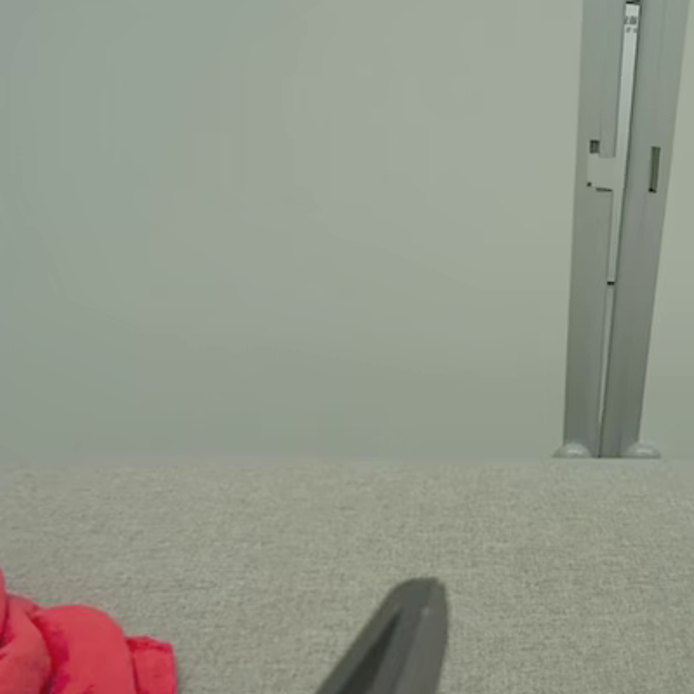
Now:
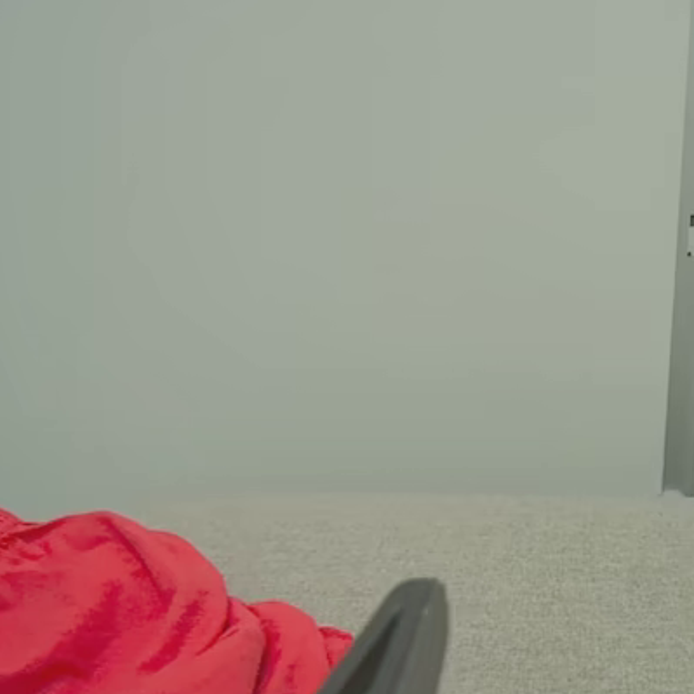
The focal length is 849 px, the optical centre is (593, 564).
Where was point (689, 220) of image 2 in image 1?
[589, 146]
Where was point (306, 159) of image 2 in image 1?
[145, 61]
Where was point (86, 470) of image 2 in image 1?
out of view
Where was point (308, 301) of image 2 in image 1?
[155, 229]
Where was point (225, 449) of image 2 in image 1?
[66, 400]
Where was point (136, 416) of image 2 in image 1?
out of view
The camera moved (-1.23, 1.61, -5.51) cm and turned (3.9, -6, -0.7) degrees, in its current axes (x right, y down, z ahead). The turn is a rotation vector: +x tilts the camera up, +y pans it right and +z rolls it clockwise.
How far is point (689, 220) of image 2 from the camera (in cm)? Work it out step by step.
Match in image 1: (589, 146)
Lens distortion: small
Corrected for the turn = (589, 146) rotated by (-3.9, 6, 0.7) degrees = (682, 214)
Disparity in x = 682 − 689 = -7 px, too small to triangulate
Depth by eye ≈ 75.3 cm
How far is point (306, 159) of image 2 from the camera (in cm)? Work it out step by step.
Match in image 1: (145, 61)
Lens distortion: too large to triangulate
Depth by eye ≈ 71.3 cm
